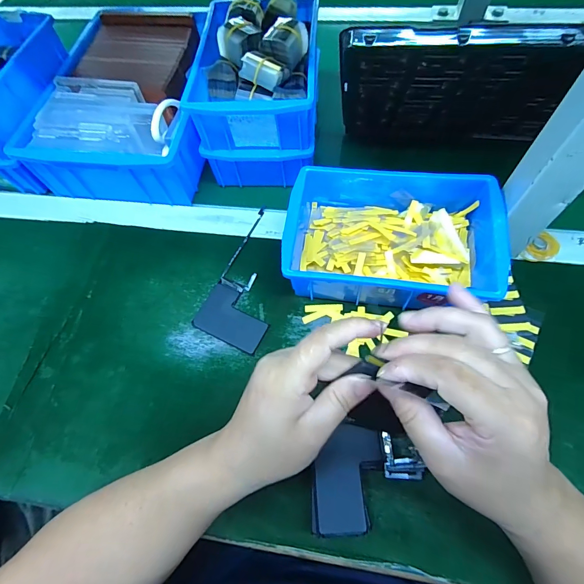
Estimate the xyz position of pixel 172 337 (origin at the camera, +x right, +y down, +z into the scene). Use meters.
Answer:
(-0.126, 0.048, 0.370)

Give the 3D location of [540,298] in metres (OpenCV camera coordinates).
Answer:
(0.253, 0.006, 0.357)

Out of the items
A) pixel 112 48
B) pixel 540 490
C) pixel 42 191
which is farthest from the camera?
pixel 112 48

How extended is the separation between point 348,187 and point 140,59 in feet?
1.477

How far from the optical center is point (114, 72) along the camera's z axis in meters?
0.565

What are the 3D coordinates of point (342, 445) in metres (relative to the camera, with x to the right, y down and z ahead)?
(0.041, 0.124, 0.284)

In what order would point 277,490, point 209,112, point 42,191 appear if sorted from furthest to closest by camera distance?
1. point 42,191
2. point 209,112
3. point 277,490

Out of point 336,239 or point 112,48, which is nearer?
point 336,239

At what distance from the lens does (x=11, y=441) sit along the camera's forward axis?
1.095 feet

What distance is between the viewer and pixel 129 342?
371mm

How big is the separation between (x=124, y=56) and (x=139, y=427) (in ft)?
1.871

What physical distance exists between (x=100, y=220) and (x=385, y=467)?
0.434 m

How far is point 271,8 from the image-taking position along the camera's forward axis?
40.1 centimetres

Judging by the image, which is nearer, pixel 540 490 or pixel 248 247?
pixel 540 490

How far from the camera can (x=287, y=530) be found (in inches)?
11.39

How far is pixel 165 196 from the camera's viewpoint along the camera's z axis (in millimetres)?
436

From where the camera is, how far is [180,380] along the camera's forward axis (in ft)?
1.154

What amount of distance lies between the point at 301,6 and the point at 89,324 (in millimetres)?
451

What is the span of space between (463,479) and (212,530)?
0.694 ft

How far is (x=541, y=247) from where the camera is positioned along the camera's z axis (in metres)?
0.379

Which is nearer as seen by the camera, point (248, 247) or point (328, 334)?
point (328, 334)

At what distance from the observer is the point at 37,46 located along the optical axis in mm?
437

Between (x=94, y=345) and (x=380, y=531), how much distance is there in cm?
32.5
